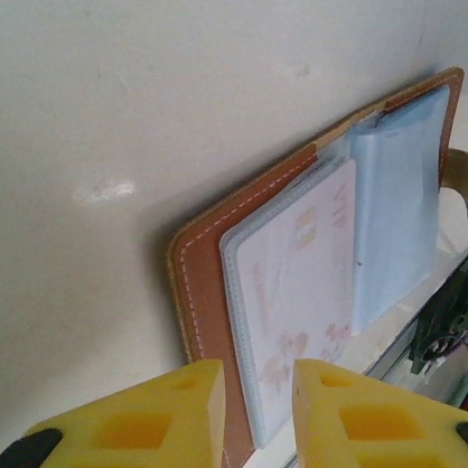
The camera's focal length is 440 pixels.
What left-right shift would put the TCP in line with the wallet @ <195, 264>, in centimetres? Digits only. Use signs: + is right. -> -1.5
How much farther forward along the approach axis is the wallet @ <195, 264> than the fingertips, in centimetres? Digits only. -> 2.1
